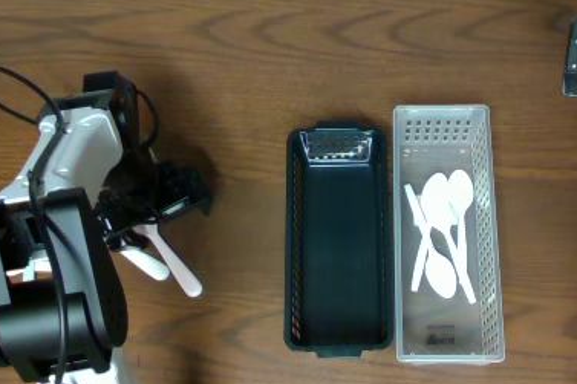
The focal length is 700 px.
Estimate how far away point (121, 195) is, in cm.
79.2
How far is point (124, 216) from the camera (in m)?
0.842
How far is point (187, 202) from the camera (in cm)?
84.8
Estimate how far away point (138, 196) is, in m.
0.803
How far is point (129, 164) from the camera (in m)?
0.758
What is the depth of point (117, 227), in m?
0.838
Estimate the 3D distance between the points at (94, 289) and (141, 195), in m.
0.313
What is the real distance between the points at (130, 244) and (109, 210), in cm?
5.3
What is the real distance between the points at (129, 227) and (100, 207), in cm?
7.0
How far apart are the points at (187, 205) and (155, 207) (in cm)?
3.8
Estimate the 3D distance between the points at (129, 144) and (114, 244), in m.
0.174
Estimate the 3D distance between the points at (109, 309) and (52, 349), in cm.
4.8
